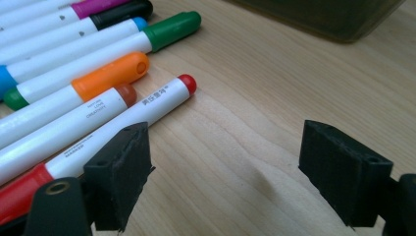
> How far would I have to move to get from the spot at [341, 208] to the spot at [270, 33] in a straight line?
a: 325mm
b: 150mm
b
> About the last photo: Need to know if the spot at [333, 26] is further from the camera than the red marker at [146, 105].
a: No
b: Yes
b
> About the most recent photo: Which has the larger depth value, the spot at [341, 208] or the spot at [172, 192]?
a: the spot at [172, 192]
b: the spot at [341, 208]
a
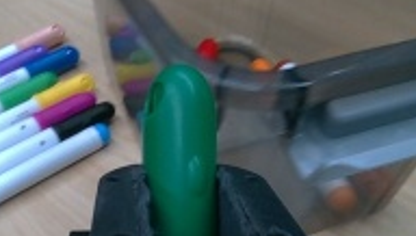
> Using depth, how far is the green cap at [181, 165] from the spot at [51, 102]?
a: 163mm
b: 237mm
b
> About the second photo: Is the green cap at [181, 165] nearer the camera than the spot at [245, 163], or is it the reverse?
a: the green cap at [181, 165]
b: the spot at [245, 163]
a
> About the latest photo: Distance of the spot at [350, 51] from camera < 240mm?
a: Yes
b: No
b
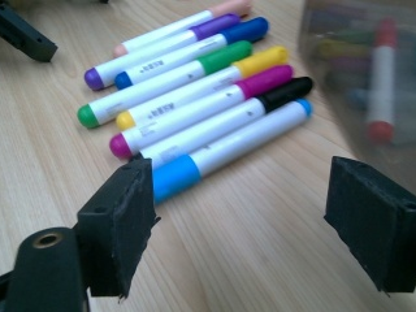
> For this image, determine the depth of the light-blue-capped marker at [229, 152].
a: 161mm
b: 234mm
a
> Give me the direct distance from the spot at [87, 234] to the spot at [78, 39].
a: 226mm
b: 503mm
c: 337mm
a
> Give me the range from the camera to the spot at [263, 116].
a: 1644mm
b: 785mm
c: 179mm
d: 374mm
c
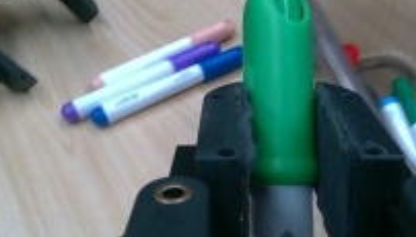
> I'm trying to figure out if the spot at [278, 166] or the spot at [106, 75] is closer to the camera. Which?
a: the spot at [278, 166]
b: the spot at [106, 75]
a
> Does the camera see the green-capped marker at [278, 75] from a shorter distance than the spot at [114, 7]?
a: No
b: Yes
b
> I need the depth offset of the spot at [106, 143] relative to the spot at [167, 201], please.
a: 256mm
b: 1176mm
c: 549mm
a
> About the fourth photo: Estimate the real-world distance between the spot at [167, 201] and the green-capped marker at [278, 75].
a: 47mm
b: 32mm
a
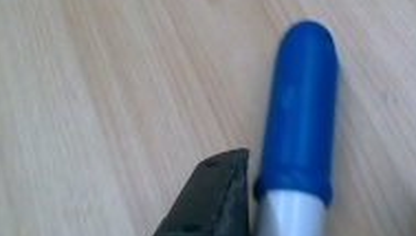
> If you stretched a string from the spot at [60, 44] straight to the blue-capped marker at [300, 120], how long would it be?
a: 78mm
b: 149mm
a
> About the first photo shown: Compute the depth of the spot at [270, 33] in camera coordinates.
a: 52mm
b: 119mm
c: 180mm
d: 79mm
c
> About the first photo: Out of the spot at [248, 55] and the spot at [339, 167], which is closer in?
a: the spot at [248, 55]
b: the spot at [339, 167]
b
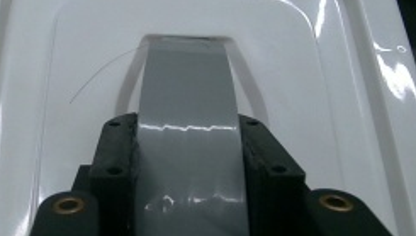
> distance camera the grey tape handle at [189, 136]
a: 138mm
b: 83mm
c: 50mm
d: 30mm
b
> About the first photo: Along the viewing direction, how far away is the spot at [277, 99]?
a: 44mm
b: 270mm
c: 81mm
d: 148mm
d
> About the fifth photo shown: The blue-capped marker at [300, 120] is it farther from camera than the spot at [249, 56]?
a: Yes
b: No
b
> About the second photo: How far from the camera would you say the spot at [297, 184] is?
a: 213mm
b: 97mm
a
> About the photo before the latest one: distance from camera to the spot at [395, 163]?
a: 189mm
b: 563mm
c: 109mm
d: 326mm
c
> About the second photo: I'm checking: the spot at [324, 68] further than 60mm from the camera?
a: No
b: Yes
b
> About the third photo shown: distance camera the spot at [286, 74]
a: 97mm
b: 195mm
b
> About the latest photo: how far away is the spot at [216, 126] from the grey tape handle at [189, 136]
7mm
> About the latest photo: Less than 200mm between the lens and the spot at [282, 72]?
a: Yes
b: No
a
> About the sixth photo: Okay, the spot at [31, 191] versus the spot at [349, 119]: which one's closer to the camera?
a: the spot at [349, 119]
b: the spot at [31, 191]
b
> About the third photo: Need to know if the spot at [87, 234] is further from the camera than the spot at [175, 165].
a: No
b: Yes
a
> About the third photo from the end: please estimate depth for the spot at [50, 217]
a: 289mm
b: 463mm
a
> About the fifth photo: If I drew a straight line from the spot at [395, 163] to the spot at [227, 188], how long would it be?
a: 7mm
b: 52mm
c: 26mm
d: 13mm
b
